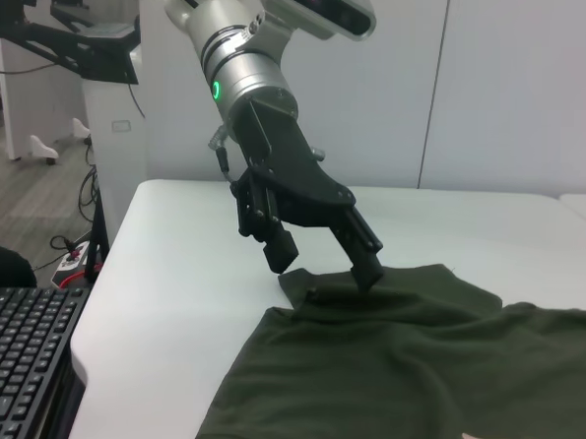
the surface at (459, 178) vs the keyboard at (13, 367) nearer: The keyboard at (13, 367).
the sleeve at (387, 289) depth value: 20.8 in.
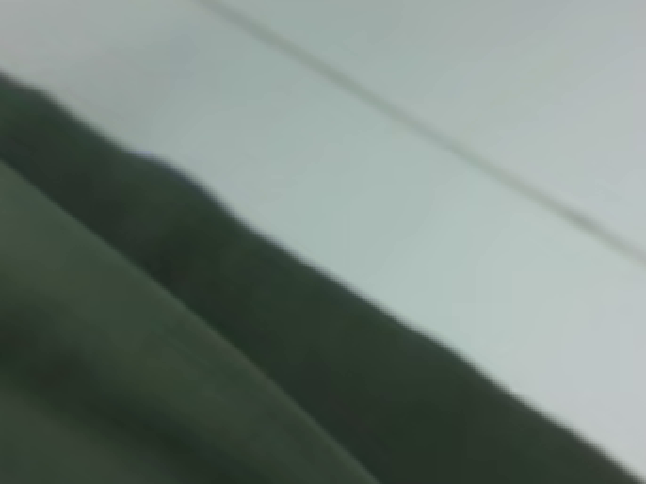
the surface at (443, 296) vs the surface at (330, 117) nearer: The surface at (443, 296).
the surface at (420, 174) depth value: 19.1 in.
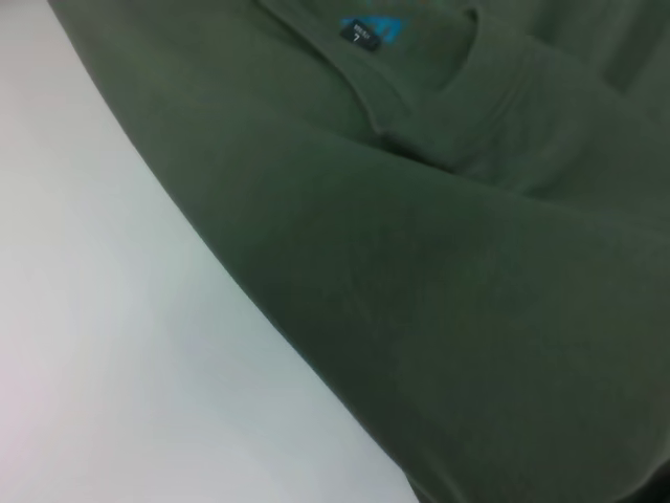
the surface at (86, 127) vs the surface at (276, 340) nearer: The surface at (276, 340).
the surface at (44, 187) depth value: 11.5 in.
